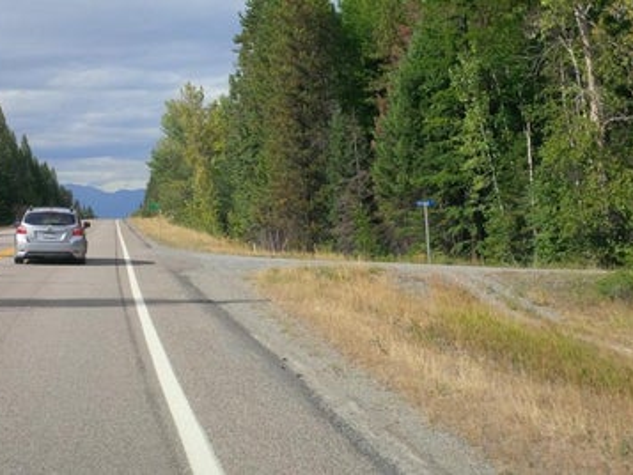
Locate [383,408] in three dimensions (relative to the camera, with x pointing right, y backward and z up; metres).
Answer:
(0.52, -7.28, -1.31)

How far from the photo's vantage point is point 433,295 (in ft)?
67.4

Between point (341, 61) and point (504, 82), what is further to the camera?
point (341, 61)

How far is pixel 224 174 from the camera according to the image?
78.1 metres

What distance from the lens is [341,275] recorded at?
21180 mm

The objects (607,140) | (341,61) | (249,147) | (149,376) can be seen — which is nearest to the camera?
(149,376)

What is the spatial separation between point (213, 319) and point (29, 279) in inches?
354

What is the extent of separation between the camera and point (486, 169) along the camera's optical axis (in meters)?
41.2

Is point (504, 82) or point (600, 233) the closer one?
point (600, 233)

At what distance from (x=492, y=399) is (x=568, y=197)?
23099 millimetres

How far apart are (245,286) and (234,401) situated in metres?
12.2

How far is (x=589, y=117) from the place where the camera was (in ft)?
92.3

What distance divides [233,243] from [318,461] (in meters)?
49.4

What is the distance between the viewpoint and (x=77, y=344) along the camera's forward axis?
1084cm

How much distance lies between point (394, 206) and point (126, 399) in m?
38.9

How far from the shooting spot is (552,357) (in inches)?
515

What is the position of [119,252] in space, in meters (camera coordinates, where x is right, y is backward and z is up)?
(-7.41, -35.93, -0.57)

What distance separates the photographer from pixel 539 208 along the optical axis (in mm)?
34202

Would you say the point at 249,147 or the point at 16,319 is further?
the point at 249,147

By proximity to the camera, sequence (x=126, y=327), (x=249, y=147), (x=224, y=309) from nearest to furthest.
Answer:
(x=126, y=327)
(x=224, y=309)
(x=249, y=147)

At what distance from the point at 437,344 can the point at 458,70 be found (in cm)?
3002

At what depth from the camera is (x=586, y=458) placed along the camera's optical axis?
5.62 meters

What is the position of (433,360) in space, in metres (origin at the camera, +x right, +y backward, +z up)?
(1.17, -9.47, -1.23)
